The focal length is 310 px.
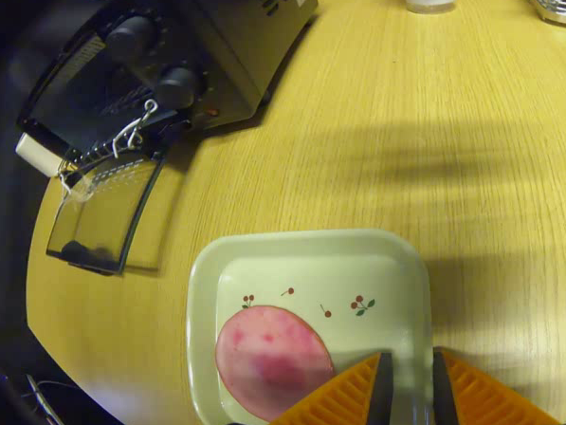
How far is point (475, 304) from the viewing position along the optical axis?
13.2 cm

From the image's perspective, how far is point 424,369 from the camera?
124 millimetres

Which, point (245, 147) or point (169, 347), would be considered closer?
point (169, 347)

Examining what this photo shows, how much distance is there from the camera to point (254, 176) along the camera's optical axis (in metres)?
0.246

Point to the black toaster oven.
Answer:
(210,24)

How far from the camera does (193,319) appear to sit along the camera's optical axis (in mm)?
198

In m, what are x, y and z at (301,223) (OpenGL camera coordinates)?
(0.012, -0.008, -0.206)

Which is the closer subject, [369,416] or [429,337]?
[369,416]

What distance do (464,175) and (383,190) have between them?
5.2cm

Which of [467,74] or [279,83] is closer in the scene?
[467,74]

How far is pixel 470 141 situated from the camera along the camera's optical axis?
6.76 inches

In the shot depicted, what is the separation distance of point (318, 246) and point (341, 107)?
13.3cm

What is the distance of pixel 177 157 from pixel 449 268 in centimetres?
28.7

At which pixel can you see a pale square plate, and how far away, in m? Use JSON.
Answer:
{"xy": [210, 280], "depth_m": 0.212}

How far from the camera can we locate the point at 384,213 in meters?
0.180

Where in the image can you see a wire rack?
[120,142]

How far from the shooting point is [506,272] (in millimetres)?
130

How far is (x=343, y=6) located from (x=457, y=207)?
1.240 ft

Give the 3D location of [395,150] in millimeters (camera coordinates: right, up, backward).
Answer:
(73, 49, -195)

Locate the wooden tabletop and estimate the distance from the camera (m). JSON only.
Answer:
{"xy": [552, 194], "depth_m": 0.131}

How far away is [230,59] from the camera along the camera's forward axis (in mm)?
205
